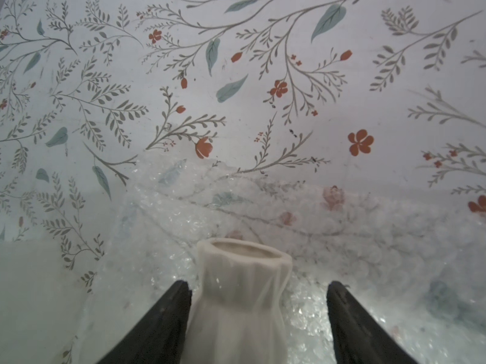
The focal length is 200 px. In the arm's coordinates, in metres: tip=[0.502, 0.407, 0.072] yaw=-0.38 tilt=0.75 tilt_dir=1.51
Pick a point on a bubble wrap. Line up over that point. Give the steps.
Bubble wrap: pixel (447, 273)
Spot straight below the gripper: (277, 275)
Gap right in the image: about 0.097 m
Gap up in the image: about 0.006 m
Image right, in the arm's axes = (cos(yaw), sin(yaw)) = (cos(-0.38), sin(-0.38)) = (0.929, -0.371)
Image up, in the arm's axes = (-sin(yaw), cos(yaw)) = (0.371, 0.929)
Move = gap right * image right + gap up * image up = 0.097 * (0.929, -0.371) + 0.006 * (0.371, 0.929) = (0.092, -0.030) m
Target = tip + move = (0.502, 0.407) + (0.092, -0.030) = (0.594, 0.377) m
Length of the move = sqrt(0.092^2 + (-0.030)^2) = 0.097 m
Lined up to begin with (within 0.02 m)? 0.097 >= 0.02, so no
